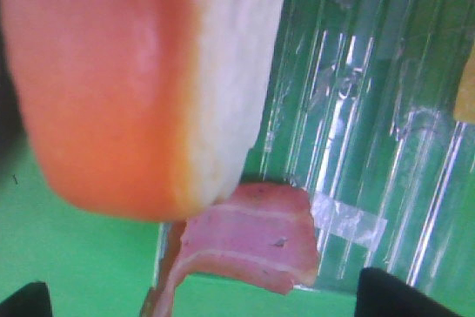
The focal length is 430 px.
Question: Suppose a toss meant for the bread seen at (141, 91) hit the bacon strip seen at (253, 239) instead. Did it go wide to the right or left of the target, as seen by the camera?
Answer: right

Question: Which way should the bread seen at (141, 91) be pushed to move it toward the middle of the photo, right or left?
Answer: right

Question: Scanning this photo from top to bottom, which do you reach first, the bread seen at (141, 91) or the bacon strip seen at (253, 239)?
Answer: the bread

